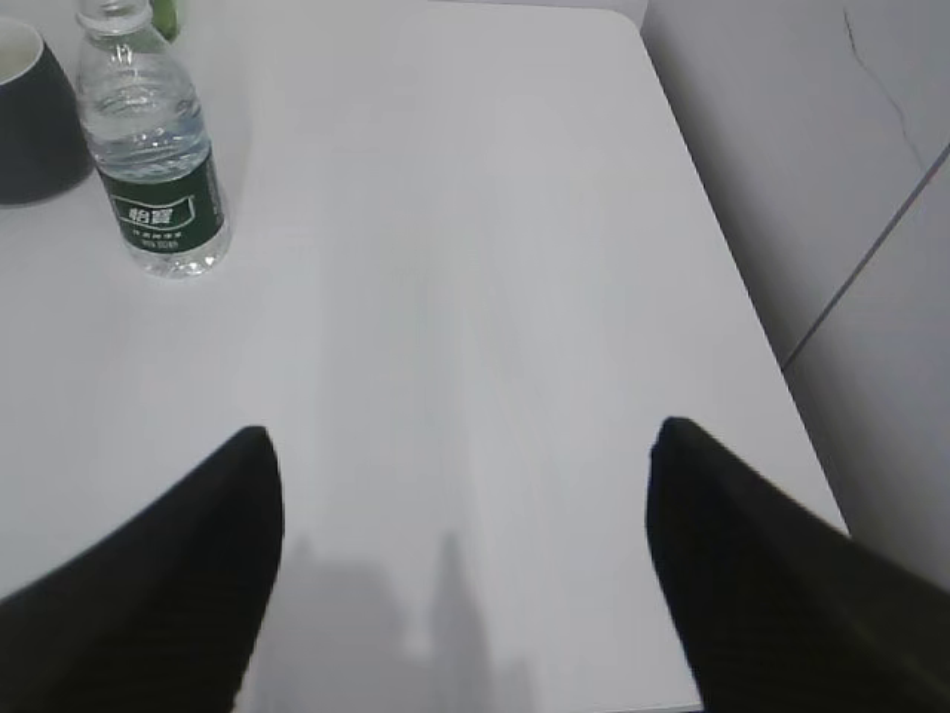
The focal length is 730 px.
how far is the bottle at (140, 110) in front of gripper along the direction its pointing
In centimetres, please. Answer in JSON.
Answer:
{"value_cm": 25}
In the direction the fingers point, how far is the black cup at (45, 156) ahead of the jaws (centimetres)? Answer in JSON.
Answer:
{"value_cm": 33}
Is the black cup at (45, 156) to the gripper's left or to its right? Answer in JSON.
Answer:
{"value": "left"}
Quick one: is the bottle at (140, 110) leftward of the tool tip? Answer in JSON.
Answer:
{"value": true}
